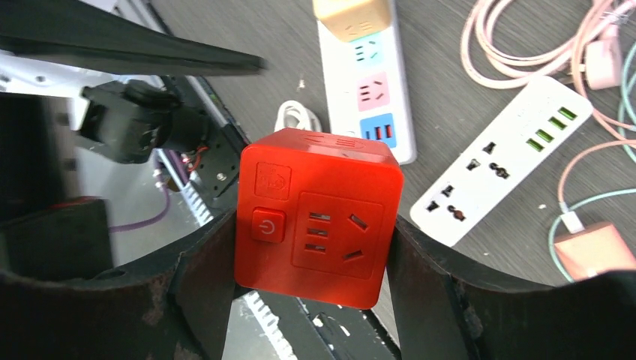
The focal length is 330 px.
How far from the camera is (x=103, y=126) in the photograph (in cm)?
32.9

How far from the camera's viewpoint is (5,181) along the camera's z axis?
0.123 metres

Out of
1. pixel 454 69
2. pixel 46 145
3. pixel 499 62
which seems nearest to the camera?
pixel 46 145

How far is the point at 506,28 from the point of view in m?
0.291

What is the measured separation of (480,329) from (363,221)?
61 millimetres

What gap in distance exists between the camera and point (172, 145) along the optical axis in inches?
16.21

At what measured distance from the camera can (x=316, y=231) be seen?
12.0 centimetres

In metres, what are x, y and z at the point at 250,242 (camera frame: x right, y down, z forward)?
(-0.026, 0.023, 0.122)

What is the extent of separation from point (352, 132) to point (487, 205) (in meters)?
0.140

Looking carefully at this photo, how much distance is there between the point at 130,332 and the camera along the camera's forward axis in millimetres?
61

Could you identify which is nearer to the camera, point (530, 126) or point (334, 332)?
point (530, 126)

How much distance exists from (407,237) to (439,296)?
3.2 centimetres

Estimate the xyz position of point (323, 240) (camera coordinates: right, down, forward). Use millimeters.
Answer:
(1, 22, 119)

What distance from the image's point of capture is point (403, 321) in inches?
4.43

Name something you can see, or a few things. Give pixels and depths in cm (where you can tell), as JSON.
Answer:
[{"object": "pastel power strip", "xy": [371, 97], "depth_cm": 31.8}, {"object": "red socket cube", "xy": [330, 172], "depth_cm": 11.5}, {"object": "tan block", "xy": [352, 13]}, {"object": "white power strip", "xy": [502, 161], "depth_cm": 26.5}]

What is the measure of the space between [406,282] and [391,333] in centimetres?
26.2

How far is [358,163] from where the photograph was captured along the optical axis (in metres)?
0.113

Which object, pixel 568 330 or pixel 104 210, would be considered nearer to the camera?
pixel 568 330
